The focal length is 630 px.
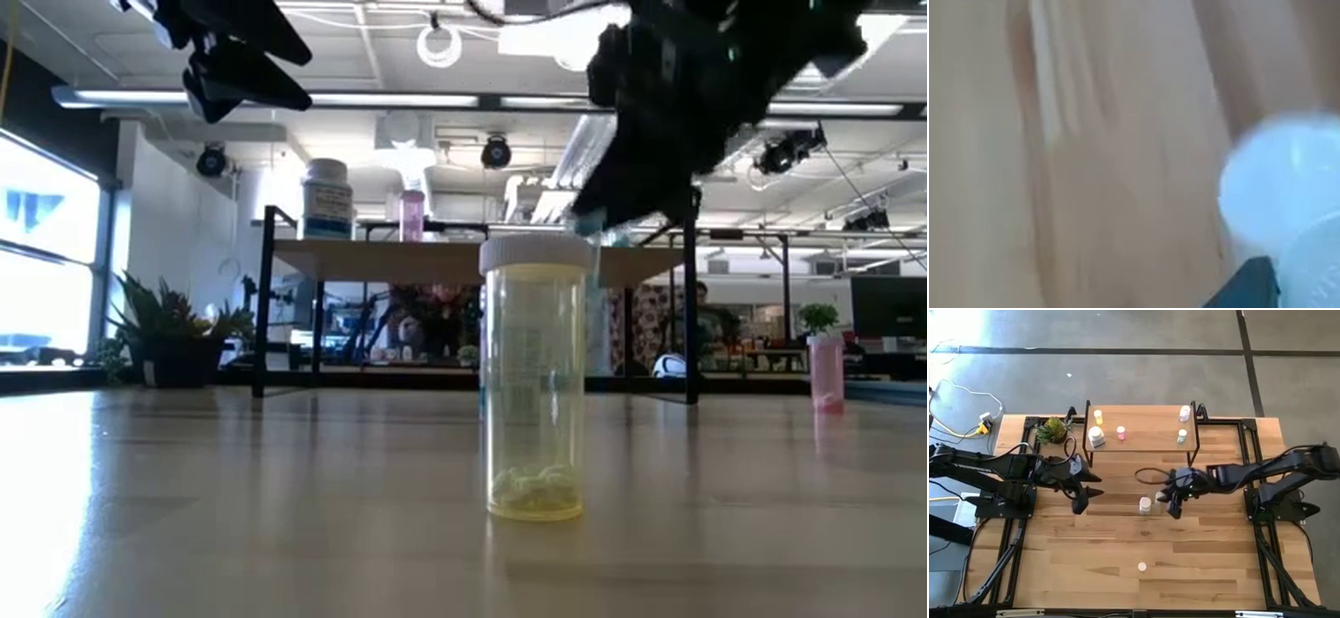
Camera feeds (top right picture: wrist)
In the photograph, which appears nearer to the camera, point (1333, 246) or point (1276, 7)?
point (1333, 246)

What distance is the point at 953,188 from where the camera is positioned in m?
0.336

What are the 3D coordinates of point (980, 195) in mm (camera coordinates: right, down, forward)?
(-70, 20, 326)

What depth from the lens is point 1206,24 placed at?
30.8cm

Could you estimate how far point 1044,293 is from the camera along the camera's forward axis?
0.284 meters

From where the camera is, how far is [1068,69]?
13.23 inches

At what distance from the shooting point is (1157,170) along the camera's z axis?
284 millimetres

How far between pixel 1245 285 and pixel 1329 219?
1.7 cm

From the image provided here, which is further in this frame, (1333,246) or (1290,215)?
(1290,215)

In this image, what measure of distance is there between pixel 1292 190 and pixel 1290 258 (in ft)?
0.229

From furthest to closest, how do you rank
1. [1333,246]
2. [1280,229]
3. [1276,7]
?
1. [1276,7]
2. [1280,229]
3. [1333,246]

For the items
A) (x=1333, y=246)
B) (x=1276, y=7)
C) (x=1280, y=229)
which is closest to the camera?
(x=1333, y=246)

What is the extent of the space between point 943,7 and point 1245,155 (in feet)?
0.930

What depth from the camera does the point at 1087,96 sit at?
0.322m

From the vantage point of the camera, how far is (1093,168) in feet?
0.989

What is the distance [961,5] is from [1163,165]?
18.0cm

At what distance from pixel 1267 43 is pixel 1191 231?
0.305ft

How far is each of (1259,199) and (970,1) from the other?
27.9 cm

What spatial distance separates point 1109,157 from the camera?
30.0 centimetres

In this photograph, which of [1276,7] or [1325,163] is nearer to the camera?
[1325,163]

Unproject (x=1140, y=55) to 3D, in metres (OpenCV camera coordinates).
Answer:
(0.004, -0.048, 0.318)

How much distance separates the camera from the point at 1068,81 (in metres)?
0.333

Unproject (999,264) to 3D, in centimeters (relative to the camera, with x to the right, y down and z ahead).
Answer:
(-5.7, 4.9, 30.2)
